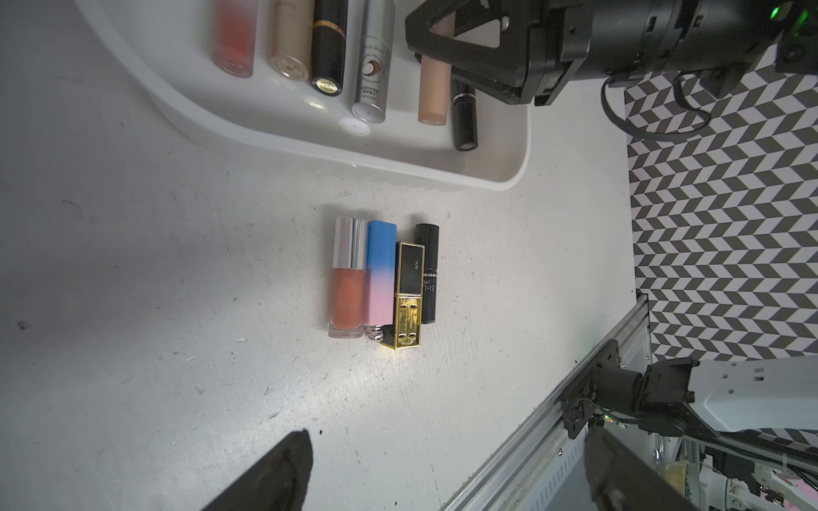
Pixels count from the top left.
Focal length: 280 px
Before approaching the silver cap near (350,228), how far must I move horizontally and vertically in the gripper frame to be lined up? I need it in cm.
5.7 centimetres left and 2.5 centimetres up

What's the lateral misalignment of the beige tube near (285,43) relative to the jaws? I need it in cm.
8.9 centimetres left

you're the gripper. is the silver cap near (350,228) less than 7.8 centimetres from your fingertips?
no

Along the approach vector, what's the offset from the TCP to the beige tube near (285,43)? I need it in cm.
around 14.9 centimetres

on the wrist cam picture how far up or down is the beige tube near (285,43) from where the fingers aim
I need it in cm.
12.6 centimetres up

